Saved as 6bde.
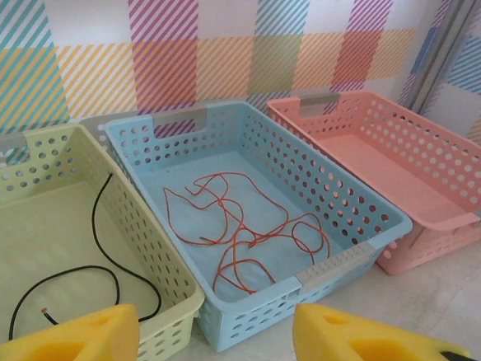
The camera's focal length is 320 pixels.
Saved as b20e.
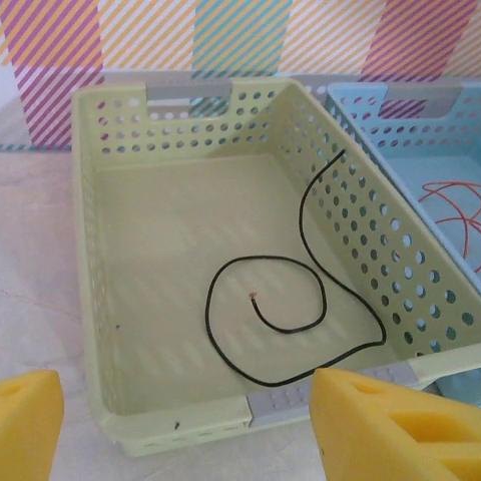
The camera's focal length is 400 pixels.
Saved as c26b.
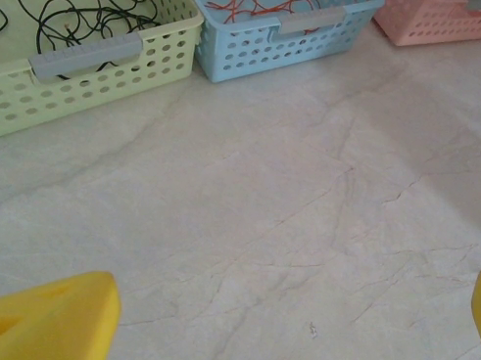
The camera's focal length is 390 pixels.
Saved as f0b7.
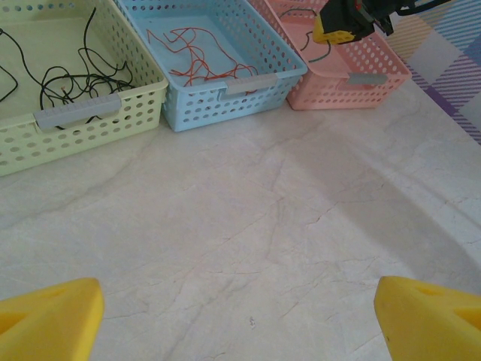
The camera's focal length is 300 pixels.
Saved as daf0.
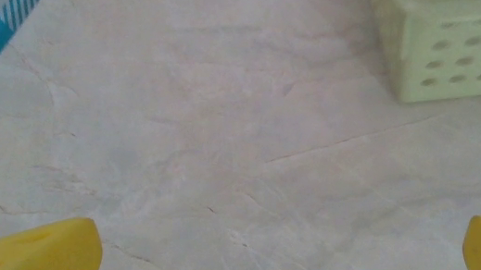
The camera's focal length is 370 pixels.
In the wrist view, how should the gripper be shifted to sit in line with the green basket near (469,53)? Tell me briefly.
Translate 0.092 meters right and 0.016 meters up.
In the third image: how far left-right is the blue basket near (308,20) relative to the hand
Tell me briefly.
0.015 meters right, approximately.
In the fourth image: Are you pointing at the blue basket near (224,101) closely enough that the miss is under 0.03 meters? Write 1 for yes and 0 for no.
1
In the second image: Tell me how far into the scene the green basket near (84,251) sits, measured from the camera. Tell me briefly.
About 0.215 meters from the camera.
